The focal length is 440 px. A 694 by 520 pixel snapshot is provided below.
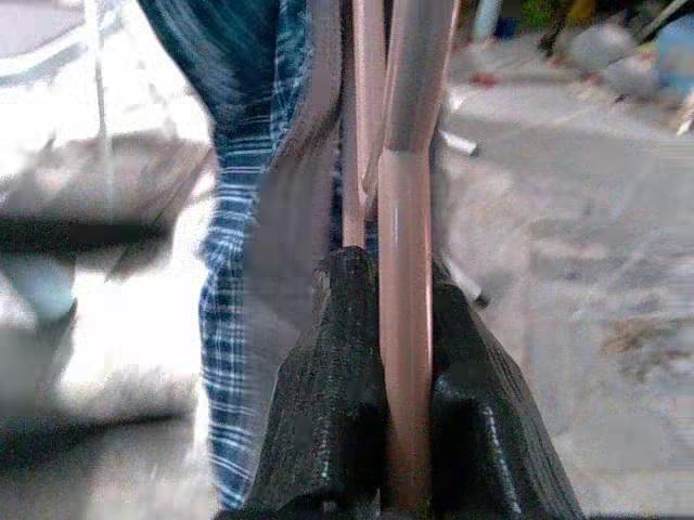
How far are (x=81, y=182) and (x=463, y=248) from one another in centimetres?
101.1

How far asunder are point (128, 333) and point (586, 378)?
36.58 inches

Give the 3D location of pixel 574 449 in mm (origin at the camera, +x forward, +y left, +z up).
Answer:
(801, -413, -351)

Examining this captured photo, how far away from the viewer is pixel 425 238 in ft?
0.203

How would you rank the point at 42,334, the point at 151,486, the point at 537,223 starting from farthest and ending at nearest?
the point at 537,223
the point at 42,334
the point at 151,486

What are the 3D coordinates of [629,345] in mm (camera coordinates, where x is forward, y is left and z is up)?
(929, -596, -188)

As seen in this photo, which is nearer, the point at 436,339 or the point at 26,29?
the point at 436,339

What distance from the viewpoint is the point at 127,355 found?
0.865 meters

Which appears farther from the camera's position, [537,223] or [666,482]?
[537,223]

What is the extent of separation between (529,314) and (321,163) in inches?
36.99

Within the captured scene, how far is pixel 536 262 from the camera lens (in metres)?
1.054

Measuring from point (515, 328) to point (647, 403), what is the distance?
0.902 feet

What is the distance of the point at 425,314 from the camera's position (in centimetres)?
6.2

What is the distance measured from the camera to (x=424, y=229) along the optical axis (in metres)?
0.062

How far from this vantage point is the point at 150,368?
85.0 cm

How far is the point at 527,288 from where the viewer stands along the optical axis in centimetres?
100.4

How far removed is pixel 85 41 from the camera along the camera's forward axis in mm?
870
